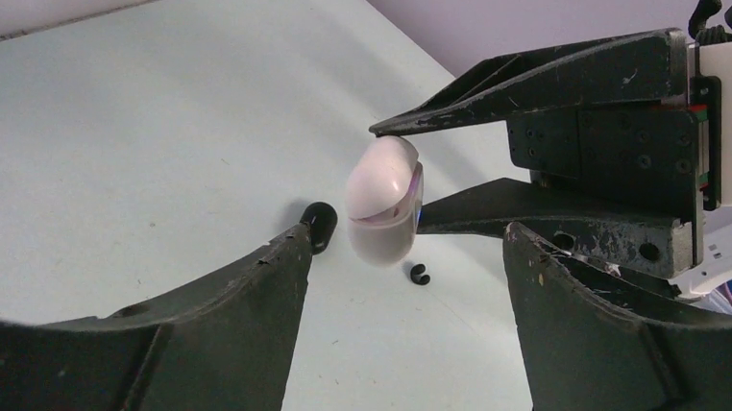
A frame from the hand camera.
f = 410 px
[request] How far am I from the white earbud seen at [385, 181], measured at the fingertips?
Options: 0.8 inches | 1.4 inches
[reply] 0.8 inches
